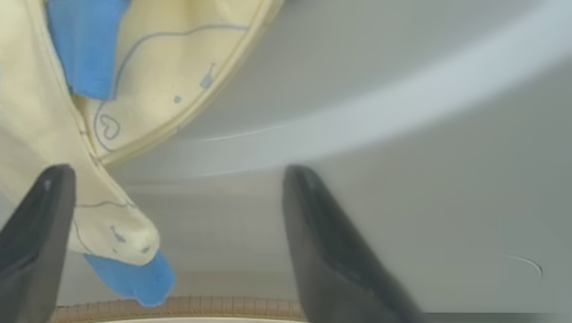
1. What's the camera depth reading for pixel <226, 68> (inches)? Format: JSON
{"estimate_in": 6.9}
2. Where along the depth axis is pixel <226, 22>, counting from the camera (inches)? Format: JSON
{"estimate_in": 6.8}
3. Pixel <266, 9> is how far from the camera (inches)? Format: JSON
{"estimate_in": 6.6}
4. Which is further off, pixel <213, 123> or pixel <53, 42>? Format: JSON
{"estimate": "pixel <213, 123>"}
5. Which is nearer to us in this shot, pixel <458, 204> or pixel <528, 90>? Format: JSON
{"estimate": "pixel <528, 90>"}
